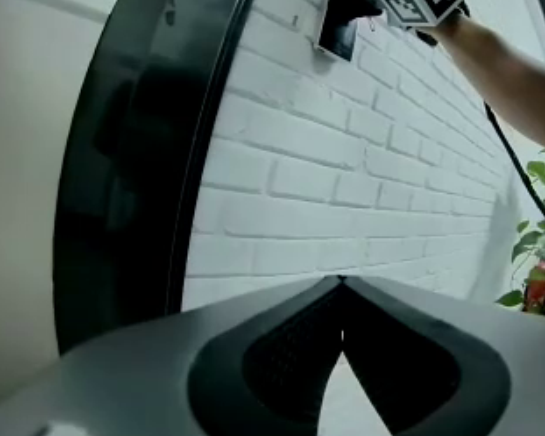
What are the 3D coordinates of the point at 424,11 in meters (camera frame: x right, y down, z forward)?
(0.162, -0.228, 0.201)

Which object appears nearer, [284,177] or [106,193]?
[106,193]

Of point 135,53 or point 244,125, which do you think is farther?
point 244,125

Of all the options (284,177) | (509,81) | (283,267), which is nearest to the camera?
(509,81)

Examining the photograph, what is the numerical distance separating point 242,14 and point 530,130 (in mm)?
416

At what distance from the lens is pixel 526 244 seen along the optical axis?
3.072 feet

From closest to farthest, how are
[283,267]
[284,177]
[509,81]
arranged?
1. [509,81]
2. [284,177]
3. [283,267]

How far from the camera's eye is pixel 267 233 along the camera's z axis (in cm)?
42.3

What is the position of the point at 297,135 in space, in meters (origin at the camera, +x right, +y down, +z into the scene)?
(0.035, -0.127, 0.398)

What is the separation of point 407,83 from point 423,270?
0.531 metres

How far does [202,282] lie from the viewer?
0.395m

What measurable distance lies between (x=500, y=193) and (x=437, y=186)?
698 mm

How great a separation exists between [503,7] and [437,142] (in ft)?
3.468

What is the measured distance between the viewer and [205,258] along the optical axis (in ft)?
1.270

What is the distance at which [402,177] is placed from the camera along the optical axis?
1.798 ft

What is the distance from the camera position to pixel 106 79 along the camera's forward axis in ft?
0.783

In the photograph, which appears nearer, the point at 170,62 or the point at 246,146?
the point at 170,62

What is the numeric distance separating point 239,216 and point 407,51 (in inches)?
19.93

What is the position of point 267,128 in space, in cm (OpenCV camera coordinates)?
(-1.1, -12.8, 37.4)

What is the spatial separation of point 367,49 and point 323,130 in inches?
7.67

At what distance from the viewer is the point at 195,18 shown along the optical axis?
24.9 centimetres

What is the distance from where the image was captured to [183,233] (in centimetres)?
33.4

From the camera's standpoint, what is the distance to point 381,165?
0.505 meters
